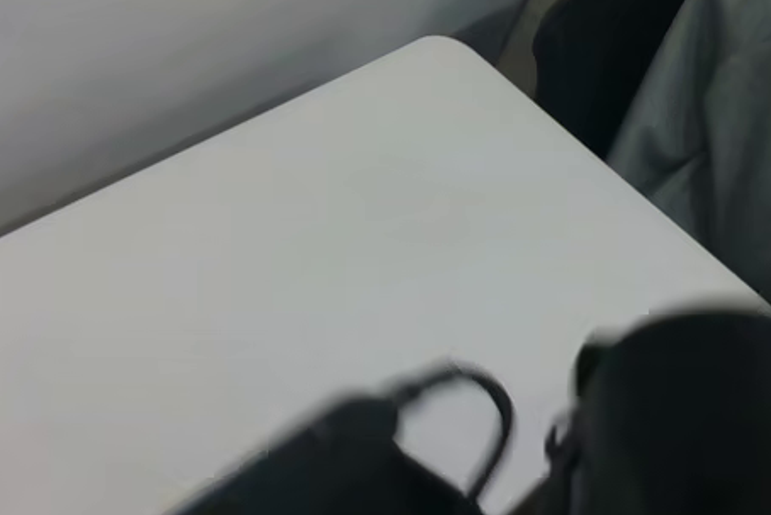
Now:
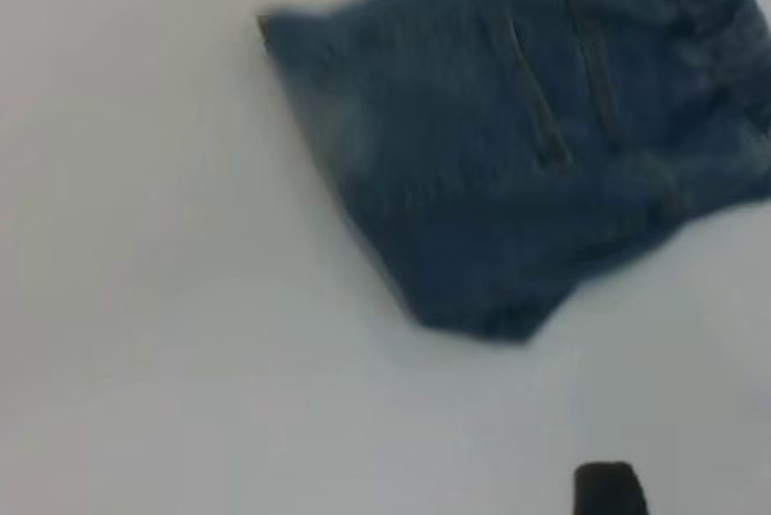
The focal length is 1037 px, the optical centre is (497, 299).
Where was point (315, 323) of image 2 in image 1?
out of view
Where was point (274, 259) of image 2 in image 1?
out of view
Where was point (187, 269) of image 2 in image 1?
out of view
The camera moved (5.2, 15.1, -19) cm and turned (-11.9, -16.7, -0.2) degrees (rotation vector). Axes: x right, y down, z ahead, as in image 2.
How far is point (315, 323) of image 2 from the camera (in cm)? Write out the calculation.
Same point in image 1: out of view, so can't triangulate
Estimated depth ≈ 54.8 cm
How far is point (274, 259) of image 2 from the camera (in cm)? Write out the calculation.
Same point in image 1: out of view, so can't triangulate
Estimated depth ≈ 55.7 cm
